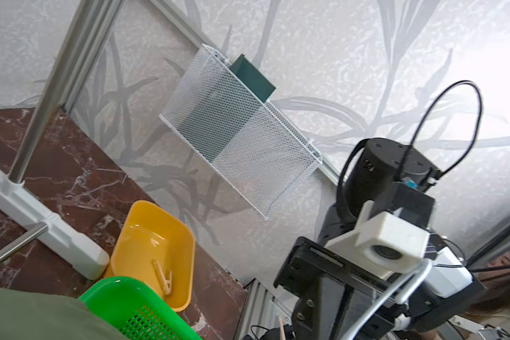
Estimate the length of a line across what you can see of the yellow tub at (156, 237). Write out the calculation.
Real span: about 17.4 cm
Edge pixels: (119, 235), (193, 271)
Span in pixels = sqrt((193 - 119)^2 + (271 - 235)^2) = 82 px
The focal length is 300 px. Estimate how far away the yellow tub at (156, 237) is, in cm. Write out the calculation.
Depth = focal length * real span / span in pixels = 300 * 17.4 / 82 = 63.7 cm
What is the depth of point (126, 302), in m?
0.456
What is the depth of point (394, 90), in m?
0.646
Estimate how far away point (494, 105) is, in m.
0.608
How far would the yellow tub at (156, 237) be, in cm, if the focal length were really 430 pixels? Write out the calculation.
Depth = focal length * real span / span in pixels = 430 * 17.4 / 82 = 91.2 cm
